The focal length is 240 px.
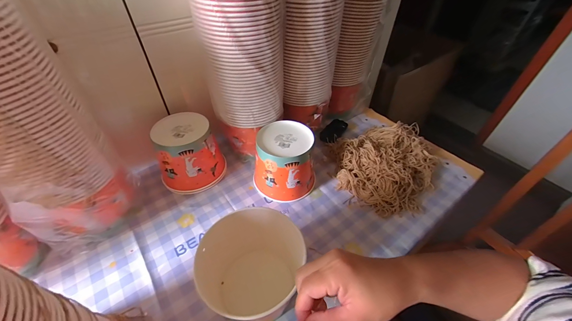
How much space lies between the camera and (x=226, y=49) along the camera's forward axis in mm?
451

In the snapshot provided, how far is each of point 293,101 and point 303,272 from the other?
470 millimetres

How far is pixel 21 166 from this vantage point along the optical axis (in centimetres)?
35.0

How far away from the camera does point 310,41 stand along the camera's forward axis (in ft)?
1.752

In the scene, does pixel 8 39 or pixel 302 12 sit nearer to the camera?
pixel 8 39

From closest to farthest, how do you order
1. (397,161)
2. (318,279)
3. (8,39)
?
(318,279) → (8,39) → (397,161)

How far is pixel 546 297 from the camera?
0.845ft

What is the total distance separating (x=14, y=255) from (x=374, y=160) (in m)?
0.742

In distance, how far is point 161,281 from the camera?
458 mm

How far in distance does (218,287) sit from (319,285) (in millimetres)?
288

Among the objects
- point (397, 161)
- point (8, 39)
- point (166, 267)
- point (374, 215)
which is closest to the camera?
point (8, 39)

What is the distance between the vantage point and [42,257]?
0.475m

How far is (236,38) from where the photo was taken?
438mm

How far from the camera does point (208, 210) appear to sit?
0.571m

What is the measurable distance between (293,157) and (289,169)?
3.1 centimetres

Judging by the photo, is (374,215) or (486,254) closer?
(486,254)

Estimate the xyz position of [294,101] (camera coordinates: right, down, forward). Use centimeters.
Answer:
(2.4, -15.6, 64.2)

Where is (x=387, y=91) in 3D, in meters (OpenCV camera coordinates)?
(0.512, -0.349, 1.227)

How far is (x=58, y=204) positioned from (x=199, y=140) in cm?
26.1

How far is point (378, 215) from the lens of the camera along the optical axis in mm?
565

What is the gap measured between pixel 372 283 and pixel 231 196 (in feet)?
1.422

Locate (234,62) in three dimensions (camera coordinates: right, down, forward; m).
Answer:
(-0.099, -0.190, 0.469)
